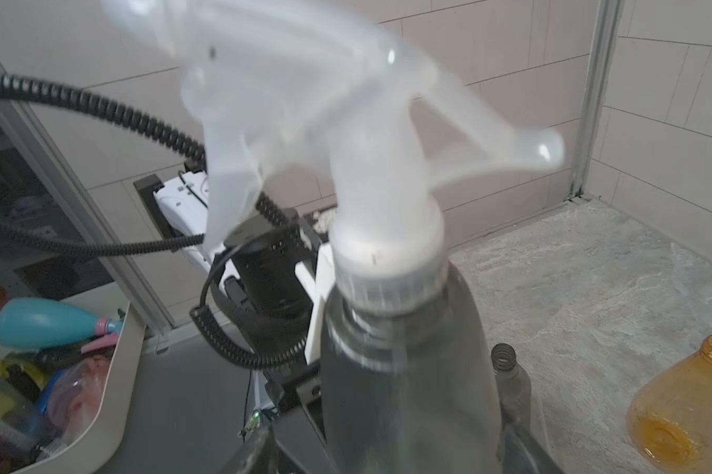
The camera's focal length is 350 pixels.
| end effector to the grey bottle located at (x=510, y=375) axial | 0.24 meters |
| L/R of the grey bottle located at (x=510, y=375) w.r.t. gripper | right |
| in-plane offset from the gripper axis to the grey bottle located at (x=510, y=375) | 0.14 meters to the right, 0.22 meters down |
